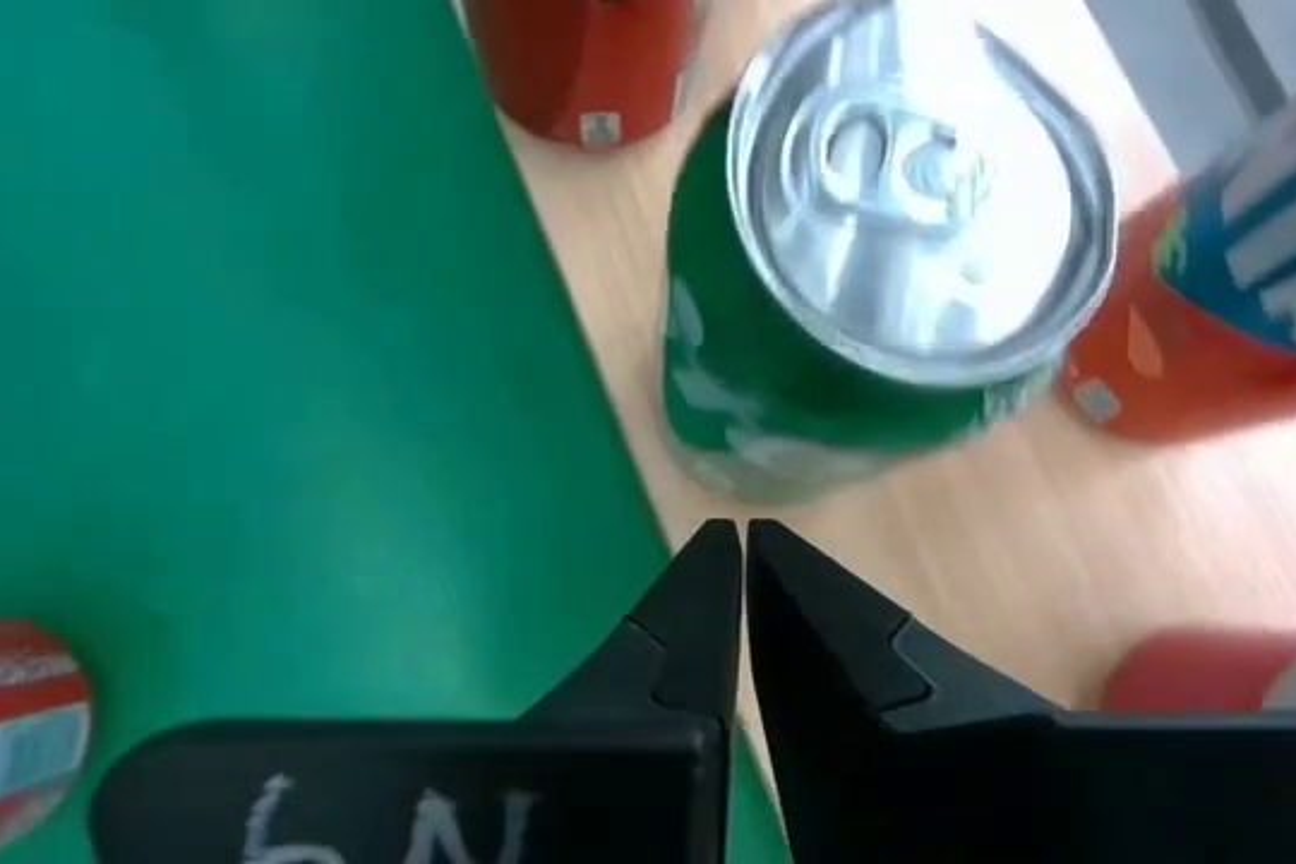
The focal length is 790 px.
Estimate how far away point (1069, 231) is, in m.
0.103
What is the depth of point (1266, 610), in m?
0.222
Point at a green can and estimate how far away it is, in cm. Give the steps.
Position in the image: (894, 241)
Edges: (670, 243), (1114, 243)
Span in the image = 1114 - 670 = 444 px
Actual span ≈ 6.0 cm
Depth = focal length * actual span / span in the image = 790 * 6.0 / 444 = 10.7 cm
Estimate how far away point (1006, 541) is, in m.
0.221
